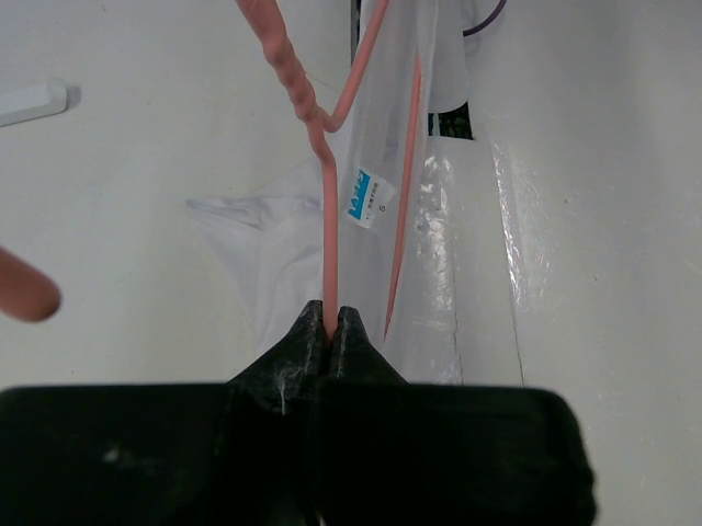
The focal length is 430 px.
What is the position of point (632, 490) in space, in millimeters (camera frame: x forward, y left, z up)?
(382, -252, -200)

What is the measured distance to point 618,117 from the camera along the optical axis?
0.50m

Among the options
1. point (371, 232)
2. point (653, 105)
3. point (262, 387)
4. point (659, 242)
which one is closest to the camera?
point (262, 387)

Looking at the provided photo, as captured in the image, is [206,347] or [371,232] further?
[206,347]

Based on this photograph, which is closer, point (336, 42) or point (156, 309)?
point (156, 309)

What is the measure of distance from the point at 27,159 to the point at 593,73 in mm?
687

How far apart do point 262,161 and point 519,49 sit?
35.0 centimetres

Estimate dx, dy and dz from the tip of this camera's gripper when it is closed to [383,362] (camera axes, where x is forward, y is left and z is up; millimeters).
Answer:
(-56, -13, -4)

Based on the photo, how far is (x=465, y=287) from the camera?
1.444 ft

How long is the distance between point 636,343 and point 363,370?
0.44 metres

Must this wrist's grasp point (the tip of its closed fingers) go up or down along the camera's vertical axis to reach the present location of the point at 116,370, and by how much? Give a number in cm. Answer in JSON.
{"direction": "down", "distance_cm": 8.7}

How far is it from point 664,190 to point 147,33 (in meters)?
0.66

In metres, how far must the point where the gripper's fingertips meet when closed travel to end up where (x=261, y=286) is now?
0.31

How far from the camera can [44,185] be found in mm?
491

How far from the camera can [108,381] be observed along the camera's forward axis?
421 mm

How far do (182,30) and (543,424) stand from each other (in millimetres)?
659

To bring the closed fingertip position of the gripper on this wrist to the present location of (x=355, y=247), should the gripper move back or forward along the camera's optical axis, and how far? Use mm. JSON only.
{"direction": "forward", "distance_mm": 37}

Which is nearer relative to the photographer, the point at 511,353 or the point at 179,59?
the point at 511,353

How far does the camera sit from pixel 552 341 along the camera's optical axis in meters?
0.42

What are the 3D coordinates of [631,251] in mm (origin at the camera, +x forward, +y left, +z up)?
(453, -297, 17)

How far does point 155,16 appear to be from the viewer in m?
0.56

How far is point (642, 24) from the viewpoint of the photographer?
0.54 metres

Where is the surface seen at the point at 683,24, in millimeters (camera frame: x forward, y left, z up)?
(541, -421, 307)

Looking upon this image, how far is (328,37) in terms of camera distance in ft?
1.80

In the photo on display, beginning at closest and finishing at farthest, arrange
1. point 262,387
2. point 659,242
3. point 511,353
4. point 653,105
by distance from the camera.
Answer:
1. point 262,387
2. point 511,353
3. point 659,242
4. point 653,105

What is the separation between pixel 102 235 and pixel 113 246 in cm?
2.0

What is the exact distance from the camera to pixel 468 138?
49.8 centimetres
